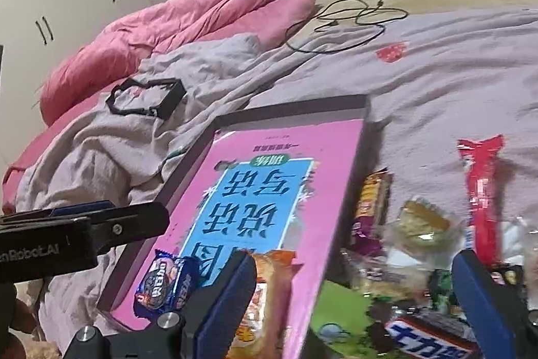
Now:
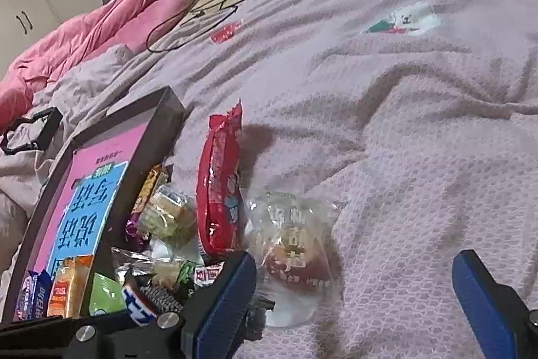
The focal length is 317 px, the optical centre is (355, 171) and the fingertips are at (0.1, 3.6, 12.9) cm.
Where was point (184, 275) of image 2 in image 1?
[445, 284]
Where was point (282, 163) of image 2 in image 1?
[525, 195]
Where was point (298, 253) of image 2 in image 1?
out of view
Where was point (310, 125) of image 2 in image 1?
out of view
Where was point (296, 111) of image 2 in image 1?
[530, 154]
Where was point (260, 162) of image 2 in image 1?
[506, 191]
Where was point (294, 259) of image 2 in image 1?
out of view
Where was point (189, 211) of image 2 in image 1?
[453, 224]
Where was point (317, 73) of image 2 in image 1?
[531, 123]
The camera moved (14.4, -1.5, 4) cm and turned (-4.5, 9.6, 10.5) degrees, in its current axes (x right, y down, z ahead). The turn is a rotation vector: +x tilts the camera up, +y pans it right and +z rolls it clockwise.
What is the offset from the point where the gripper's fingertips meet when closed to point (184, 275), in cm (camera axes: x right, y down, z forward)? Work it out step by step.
Match in image 1: (445, 284)
Lens distortion: too large to triangulate
Estimated depth ≈ 15.8 cm
Right of the camera ≈ -10.0 cm
Down from the camera ≈ 6.1 cm
Offset = (right, down, depth) - fingertips = (-10.0, 6.1, 15.8) - (0.1, 3.6, 12.9) = (-10.1, 2.5, 2.9) cm
Between the fingers? no
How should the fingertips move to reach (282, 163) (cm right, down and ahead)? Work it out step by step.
Match in image 1: (525, 195)
Lens distortion: too large to triangulate
Estimated depth ≈ 20.2 cm
Right of the camera = (x - centre x) × depth / focal length = (282 - 355) × 20.2 / 317 = -4.7 cm
Down from the camera = (y - centre y) × depth / focal length = (163 - 171) × 20.2 / 317 = -0.5 cm
Offset = (right, down, depth) - fingertips = (-4.7, -0.5, 20.2) - (0.1, 3.6, 12.9) = (-4.8, -4.1, 7.3) cm
Between the fingers? no
